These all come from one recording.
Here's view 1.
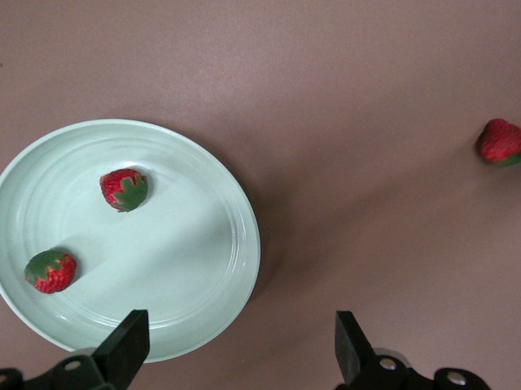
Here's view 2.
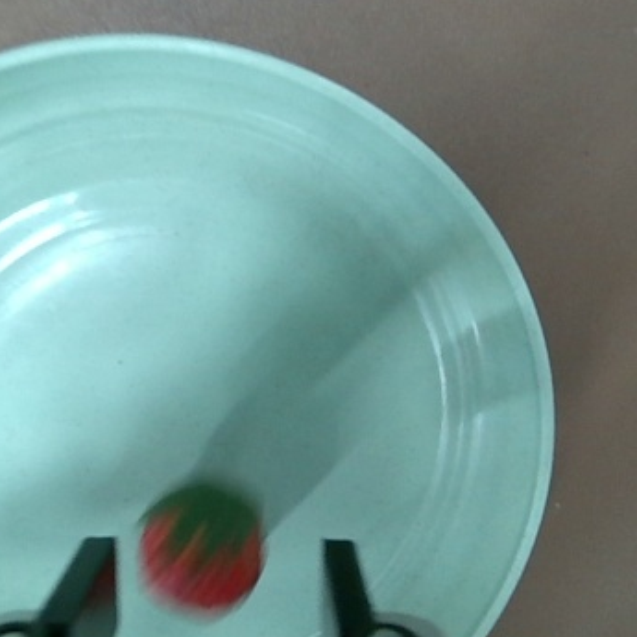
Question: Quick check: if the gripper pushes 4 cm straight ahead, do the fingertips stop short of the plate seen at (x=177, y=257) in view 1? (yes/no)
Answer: Yes.

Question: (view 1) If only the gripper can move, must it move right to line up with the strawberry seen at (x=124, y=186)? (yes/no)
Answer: No.

